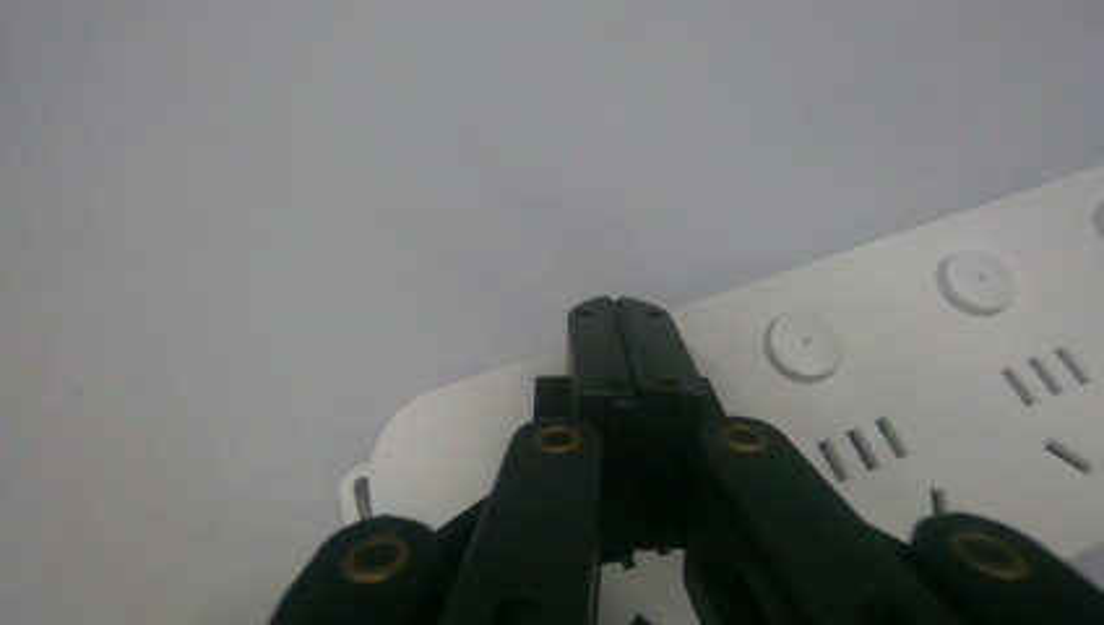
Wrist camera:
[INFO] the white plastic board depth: 11.1cm.
